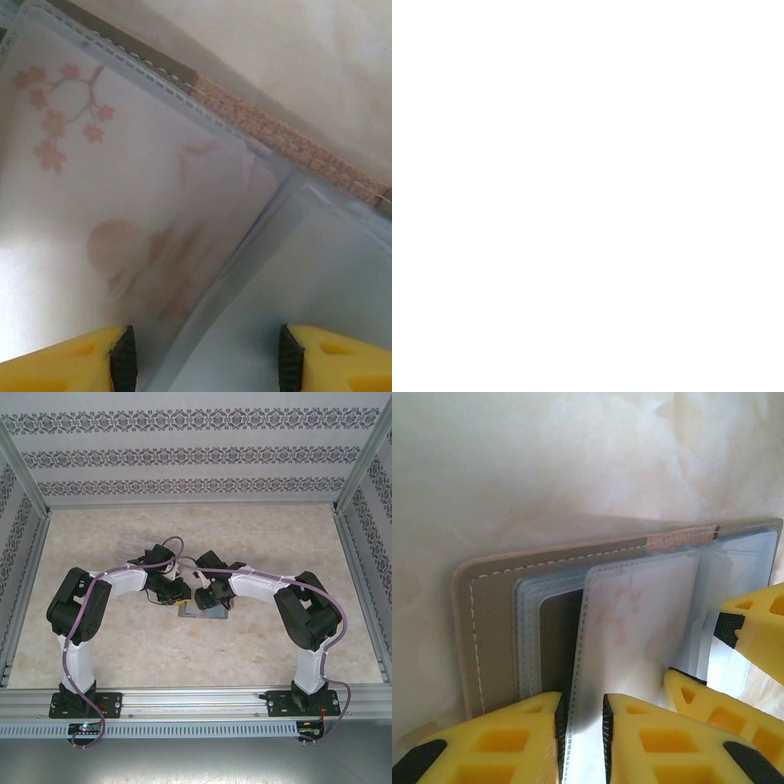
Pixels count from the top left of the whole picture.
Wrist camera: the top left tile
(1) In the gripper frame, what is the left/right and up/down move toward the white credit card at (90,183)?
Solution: left: 0.024 meters and up: 0.031 meters
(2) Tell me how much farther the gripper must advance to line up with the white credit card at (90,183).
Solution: 0.013 meters
